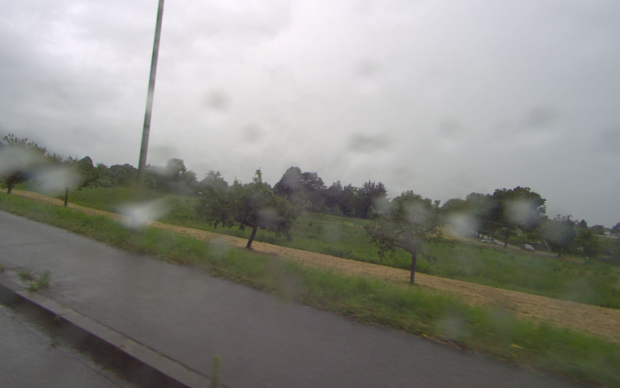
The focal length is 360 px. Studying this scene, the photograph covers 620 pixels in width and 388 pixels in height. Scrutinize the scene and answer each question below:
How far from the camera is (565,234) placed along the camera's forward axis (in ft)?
225

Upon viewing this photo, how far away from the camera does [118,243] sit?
678 centimetres

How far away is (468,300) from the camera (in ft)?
49.8

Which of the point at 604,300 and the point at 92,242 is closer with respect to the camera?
the point at 92,242

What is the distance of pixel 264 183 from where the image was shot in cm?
2279

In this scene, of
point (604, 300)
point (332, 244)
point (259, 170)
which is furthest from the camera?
point (332, 244)

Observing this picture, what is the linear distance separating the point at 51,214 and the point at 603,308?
91.9ft

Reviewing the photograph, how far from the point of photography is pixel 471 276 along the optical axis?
91.5 feet

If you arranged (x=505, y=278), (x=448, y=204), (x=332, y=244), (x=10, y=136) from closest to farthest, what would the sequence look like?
1. (x=448, y=204)
2. (x=505, y=278)
3. (x=332, y=244)
4. (x=10, y=136)

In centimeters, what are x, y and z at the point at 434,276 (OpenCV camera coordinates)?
(900, 576, 2598)

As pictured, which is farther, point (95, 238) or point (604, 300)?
point (604, 300)

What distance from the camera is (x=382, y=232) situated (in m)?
17.6

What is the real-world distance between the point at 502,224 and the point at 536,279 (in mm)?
50237

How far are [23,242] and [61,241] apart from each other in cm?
57

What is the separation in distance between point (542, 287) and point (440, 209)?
15728 mm

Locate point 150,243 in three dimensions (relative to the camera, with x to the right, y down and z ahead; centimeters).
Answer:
(-303, 91, 668)

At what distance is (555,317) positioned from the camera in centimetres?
1443

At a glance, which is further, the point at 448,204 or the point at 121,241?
the point at 448,204

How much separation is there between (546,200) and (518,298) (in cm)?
6276

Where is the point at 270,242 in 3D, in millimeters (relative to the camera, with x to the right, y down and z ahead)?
(-3865, 4559, 34364)

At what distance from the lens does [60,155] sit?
106 ft

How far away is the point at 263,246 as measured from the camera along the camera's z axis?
2962cm

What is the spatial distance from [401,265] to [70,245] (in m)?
25.4
